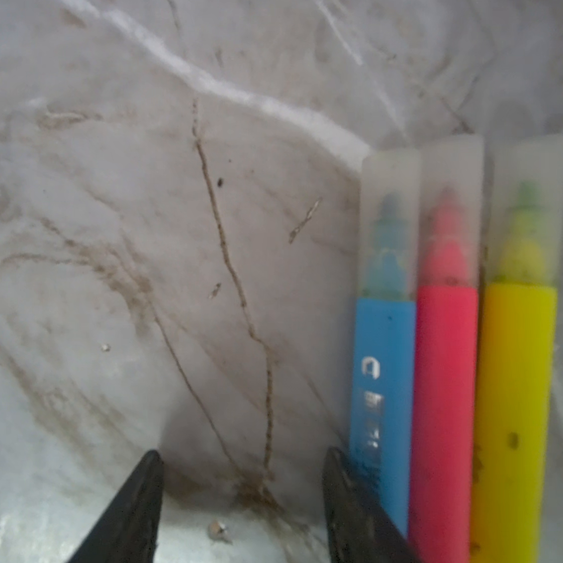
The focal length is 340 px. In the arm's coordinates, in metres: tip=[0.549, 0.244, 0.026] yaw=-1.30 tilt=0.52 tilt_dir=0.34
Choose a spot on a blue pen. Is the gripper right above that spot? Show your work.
Blue pen: at (380, 437)
Going straight down, the gripper lands at: (240, 461)
Offset right in the image ≈ 0.035 m
Offset up in the image ≈ 0.011 m
Image right, in the arm's axes = (cos(yaw), sin(yaw)) = (cos(-1.30), sin(-1.30)) = (0.267, -0.964)
Image up, in the arm's axes = (-sin(yaw), cos(yaw)) = (0.964, 0.267)
Move = offset right × image right + offset up × image up = 0.035 × (0.267, -0.964) + 0.011 × (0.964, 0.267) = (0.020, -0.031) m
Goal = tip + move = (0.549, 0.244) + (0.020, -0.031) = (0.569, 0.213) m
Distance to move = √(0.020² + (-0.031)²) = 0.037 m
Lined up (within 0.02 m)? 0.037 ≥ 0.02, so no
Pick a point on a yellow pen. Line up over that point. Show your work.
Yellow pen: at (518, 324)
Going straight down, the gripper lands at: (240, 461)
Offset right in the image ≈ 0.071 m
Offset up in the image ≈ 0.037 m
Image right, in the arm's axes = (cos(yaw), sin(yaw)) = (cos(-1.30), sin(-1.30)) = (0.267, -0.964)
Image up, in the arm's axes = (-sin(yaw), cos(yaw)) = (0.964, 0.267)
Move = offset right × image right + offset up × image up = 0.071 × (0.267, -0.964) + 0.037 × (0.964, 0.267) = (0.055, -0.059) m
Goal = tip + move = (0.549, 0.244) + (0.055, -0.059) = (0.604, 0.185) m
Distance to move = √(0.055² + (-0.059)²) = 0.081 m
Lined up before the move (within 0.02 m)? 0.081 ≥ 0.02, so no
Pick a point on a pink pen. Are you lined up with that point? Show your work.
Pink pen: at (440, 475)
Going straight down, the gripper lands at: (240, 461)
Offset right in the image ≈ 0.050 m
Offset up in the image ≈ 0.003 m
Image right, in the arm's axes = (cos(yaw), sin(yaw)) = (cos(-1.30), sin(-1.30)) = (0.267, -0.964)
Image up, in the arm's axes = (-sin(yaw), cos(yaw)) = (0.964, 0.267)
Move = offset right × image right + offset up × image up = 0.050 × (0.267, -0.964) + 0.003 × (0.964, 0.267) = (0.016, -0.047) m
Goal = tip + move = (0.549, 0.244) + (0.016, -0.047) = (0.565, 0.197) m
Distance to move = √(0.016² + (-0.047)²) = 0.050 m
Lined up (within 0.02 m)? 0.050 ≥ 0.02, so no
